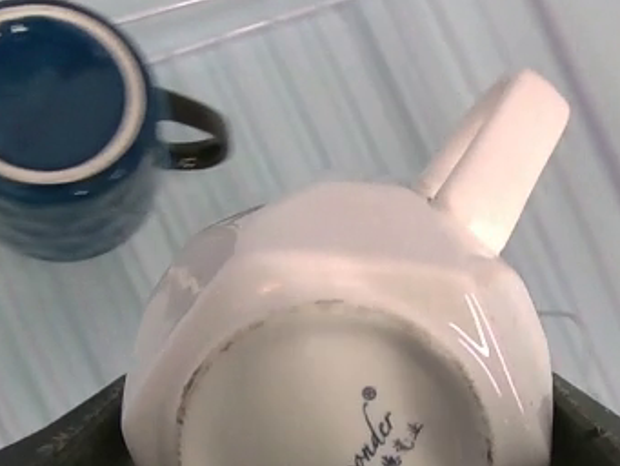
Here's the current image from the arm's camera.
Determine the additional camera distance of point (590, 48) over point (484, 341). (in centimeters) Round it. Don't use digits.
thirty-eight centimetres
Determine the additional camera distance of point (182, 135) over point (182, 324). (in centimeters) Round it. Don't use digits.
twenty-eight centimetres
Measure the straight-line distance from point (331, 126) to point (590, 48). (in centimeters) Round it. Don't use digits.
twenty centimetres
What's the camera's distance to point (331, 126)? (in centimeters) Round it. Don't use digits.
forty-one centimetres
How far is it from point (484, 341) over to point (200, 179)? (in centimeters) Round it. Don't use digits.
thirty centimetres
